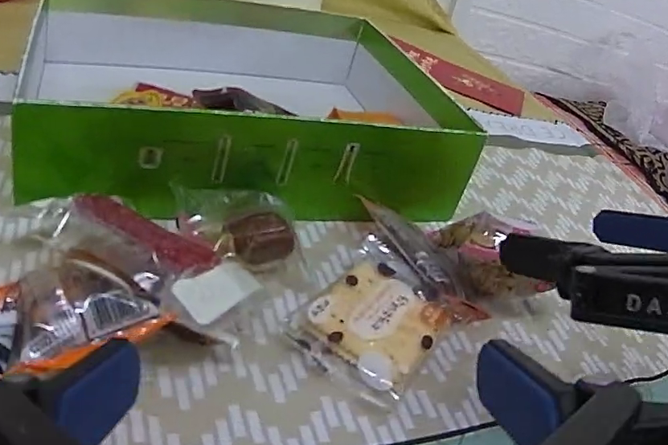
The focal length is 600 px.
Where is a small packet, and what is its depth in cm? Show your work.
Location: (378, 321)
Opposite edges: (331, 285), (420, 365)
Apparent size = sqrt((420 - 331)^2 + (365 - 285)^2) = 120 px
Real size: about 5.9 cm
Distance = focal length * real size / apparent size = 600 * 5.9 / 120 = 29.5 cm
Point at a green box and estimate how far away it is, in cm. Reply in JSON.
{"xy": [96, 42], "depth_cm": 44.9}
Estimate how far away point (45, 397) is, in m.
0.099
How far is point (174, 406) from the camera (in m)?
0.228
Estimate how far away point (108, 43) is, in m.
0.454
